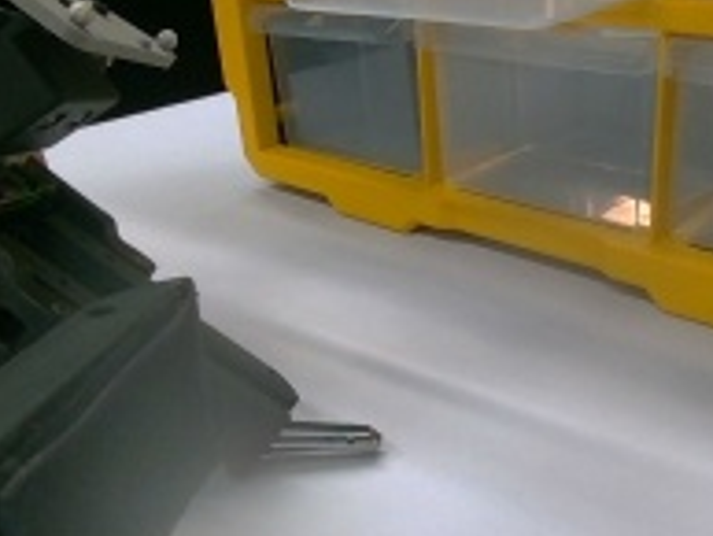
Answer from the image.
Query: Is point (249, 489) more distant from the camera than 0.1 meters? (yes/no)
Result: yes
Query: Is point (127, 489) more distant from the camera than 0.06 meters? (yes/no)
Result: yes
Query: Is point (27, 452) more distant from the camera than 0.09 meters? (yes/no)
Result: no
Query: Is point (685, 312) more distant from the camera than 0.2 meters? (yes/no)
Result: yes
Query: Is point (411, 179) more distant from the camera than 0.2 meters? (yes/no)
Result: yes
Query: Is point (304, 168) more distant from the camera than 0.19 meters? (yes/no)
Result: yes
